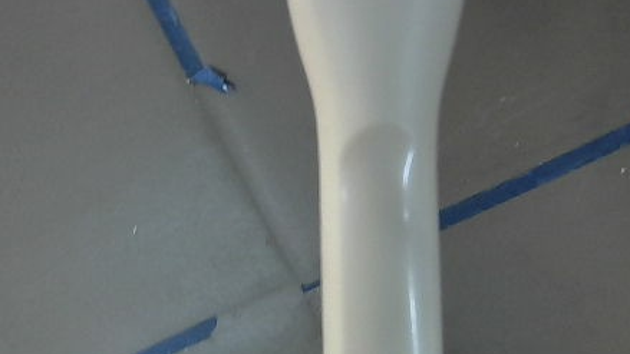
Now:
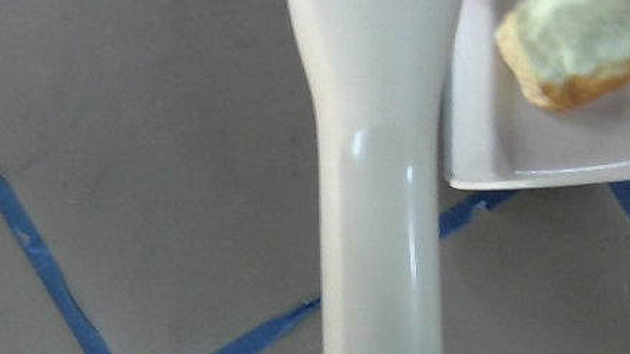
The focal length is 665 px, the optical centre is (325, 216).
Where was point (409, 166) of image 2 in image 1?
moved
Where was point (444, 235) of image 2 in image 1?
out of view
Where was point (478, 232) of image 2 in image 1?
out of view
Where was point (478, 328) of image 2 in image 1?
out of view
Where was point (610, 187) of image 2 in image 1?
out of view
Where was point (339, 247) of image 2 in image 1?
moved
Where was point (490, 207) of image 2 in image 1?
out of view
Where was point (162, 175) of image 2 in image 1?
out of view
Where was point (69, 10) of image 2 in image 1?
out of view
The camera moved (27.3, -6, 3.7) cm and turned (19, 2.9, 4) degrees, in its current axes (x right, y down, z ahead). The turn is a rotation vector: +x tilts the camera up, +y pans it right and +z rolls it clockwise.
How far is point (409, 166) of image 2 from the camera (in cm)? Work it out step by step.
Same point in image 1: it moved, so can't triangulate
Depth by eye ≈ 12.3 cm
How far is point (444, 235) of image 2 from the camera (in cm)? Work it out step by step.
Same point in image 1: out of view, so can't triangulate
Depth by eye ≈ 29.4 cm
